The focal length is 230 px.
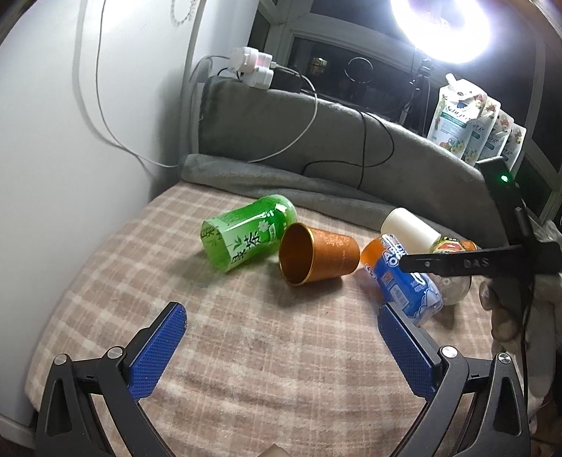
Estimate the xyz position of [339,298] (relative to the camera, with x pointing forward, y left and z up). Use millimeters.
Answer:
(261, -71, -84)

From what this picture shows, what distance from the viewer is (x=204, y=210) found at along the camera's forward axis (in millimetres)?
345

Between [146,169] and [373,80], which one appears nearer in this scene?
[146,169]

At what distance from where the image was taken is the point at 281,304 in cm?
23.5

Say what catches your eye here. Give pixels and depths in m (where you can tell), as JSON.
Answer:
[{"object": "green tea bottle", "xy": [246, 232], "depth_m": 0.241}, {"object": "orange-brown cup", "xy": [319, 259], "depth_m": 0.228}, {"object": "grey blanket", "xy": [287, 139], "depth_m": 0.394}, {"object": "white wall", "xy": [46, 139]}]

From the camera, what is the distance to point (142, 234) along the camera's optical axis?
0.27 meters

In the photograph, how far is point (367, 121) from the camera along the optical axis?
35.0 cm

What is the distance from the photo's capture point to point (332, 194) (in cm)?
41.0

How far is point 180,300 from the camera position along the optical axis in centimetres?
20.8

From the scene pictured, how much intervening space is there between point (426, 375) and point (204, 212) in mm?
341

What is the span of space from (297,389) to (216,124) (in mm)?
435

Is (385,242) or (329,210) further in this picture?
(329,210)

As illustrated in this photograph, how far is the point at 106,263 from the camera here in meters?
0.21

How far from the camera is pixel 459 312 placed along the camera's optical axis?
272 mm

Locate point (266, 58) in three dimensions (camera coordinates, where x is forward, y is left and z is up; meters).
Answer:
(0.331, 0.026, 0.310)

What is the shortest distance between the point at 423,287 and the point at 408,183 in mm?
249

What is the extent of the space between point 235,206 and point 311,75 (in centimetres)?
95.7

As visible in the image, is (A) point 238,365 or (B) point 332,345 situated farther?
(B) point 332,345
